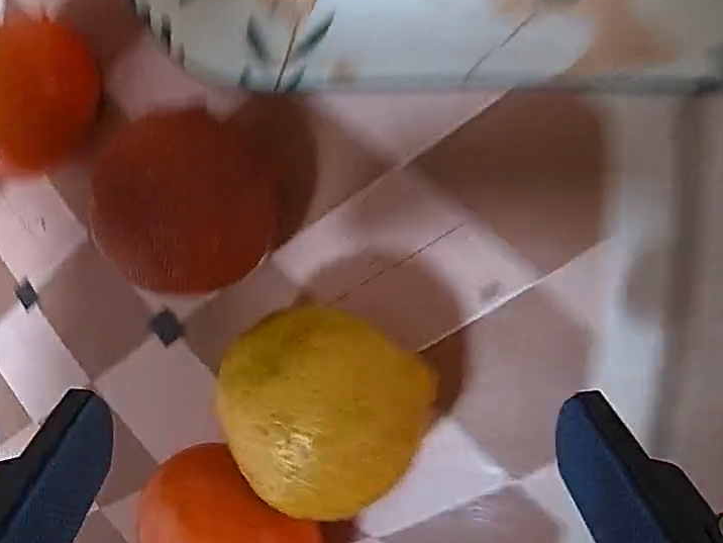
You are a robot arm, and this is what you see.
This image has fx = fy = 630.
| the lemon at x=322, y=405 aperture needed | 5.5 centimetres. |
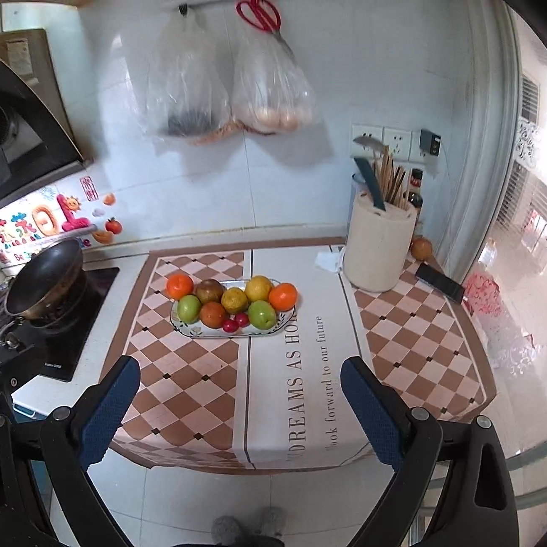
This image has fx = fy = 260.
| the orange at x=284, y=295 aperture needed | 6.1 centimetres. |
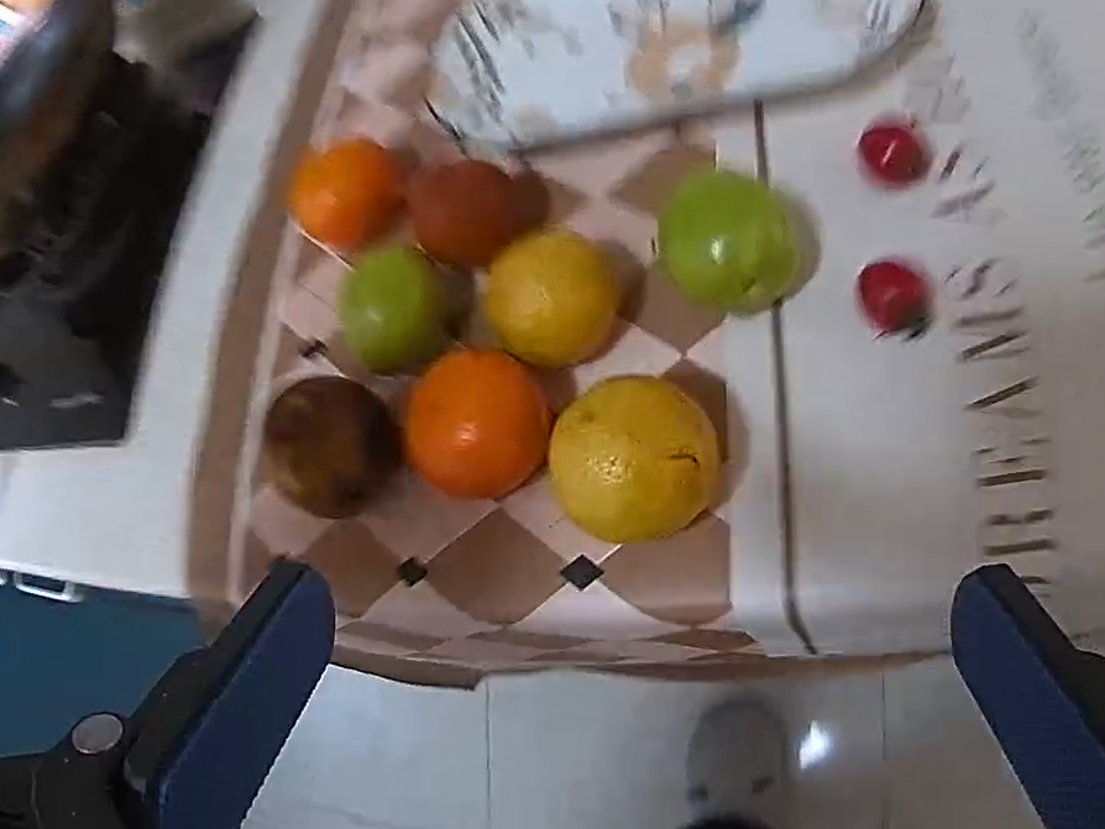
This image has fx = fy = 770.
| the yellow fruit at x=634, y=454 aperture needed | 6.1 centimetres. |
